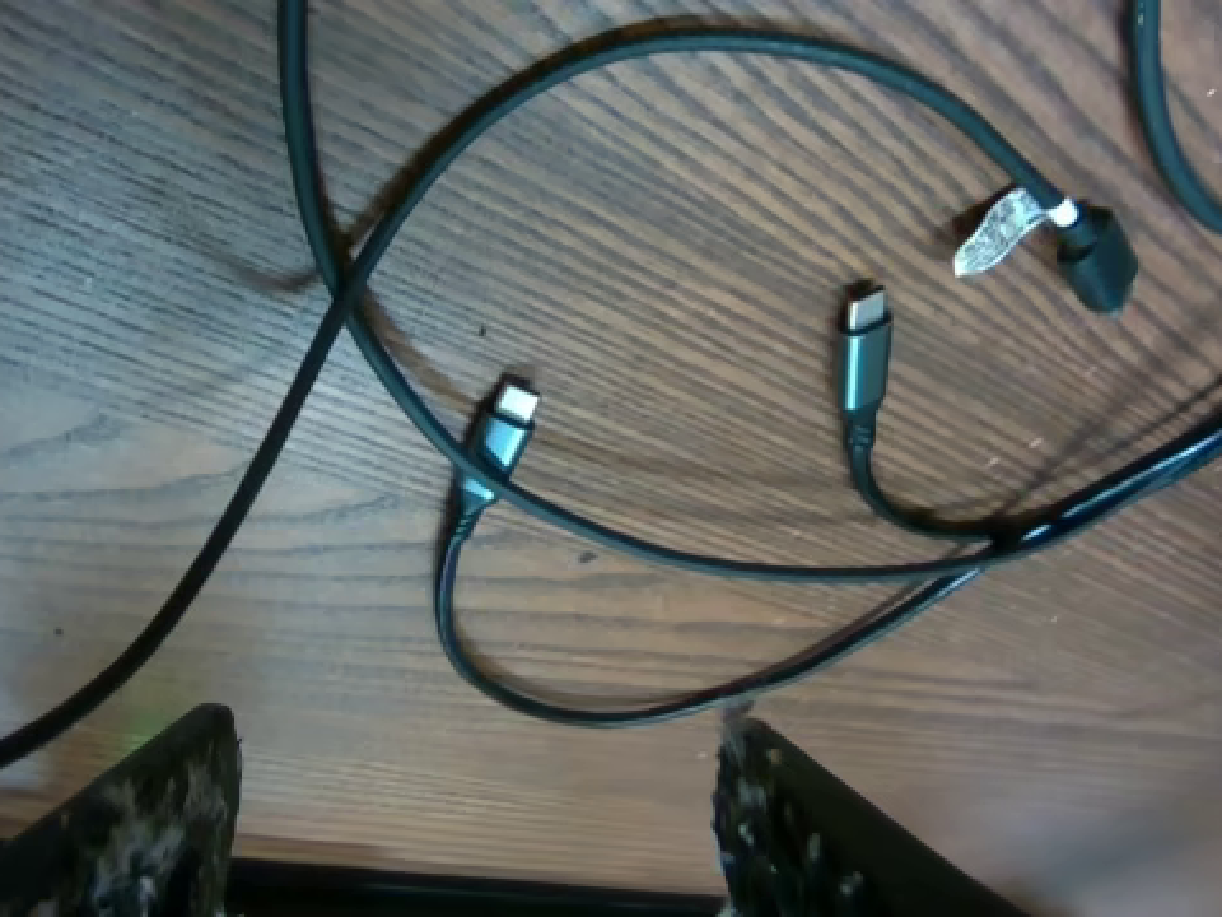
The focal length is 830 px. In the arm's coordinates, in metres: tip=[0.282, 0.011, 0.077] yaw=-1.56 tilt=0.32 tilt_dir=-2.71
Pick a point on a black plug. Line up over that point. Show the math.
Black plug: at (1093, 245)
Spot straight below the gripper: (425, 323)
Error right in the image ≈ 0.130 m
Error up in the image ≈ 0.013 m
Image right, in the arm's axes = (cos(yaw), sin(yaw)) = (cos(-1.56), sin(-1.56)) = (0.011, -1.000)
Image up, in the arm's axes = (-sin(yaw), cos(yaw)) = (1.000, 0.011)
Move = error right × image right + error up × image up = 0.130 × (0.011, -1.000) + 0.013 × (1.000, 0.011) = (0.014, -0.130) m
Target = tip + move = (0.282, 0.011) + (0.014, -0.130) = (0.296, -0.119) m
Distance to move = √(0.014² + (-0.130)²) = 0.131 m
Lined up before moving (within 0.02 m)? 0.131 ≥ 0.02, so no
